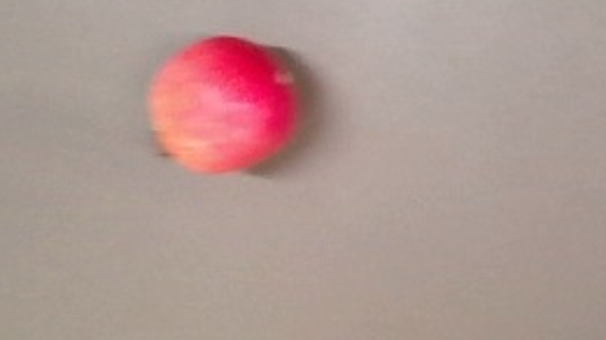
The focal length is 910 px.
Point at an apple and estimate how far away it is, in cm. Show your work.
Location: (220, 96)
Opposite edges: (150, 104), (297, 104)
Span in the image = 297 - 150 = 147 px
Real span: about 8.0 cm
Depth = focal length * real span / span in the image = 910 * 8.0 / 147 = 49.5 cm
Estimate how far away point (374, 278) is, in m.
0.540
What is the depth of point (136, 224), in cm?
57.8
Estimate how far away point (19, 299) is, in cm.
60.6
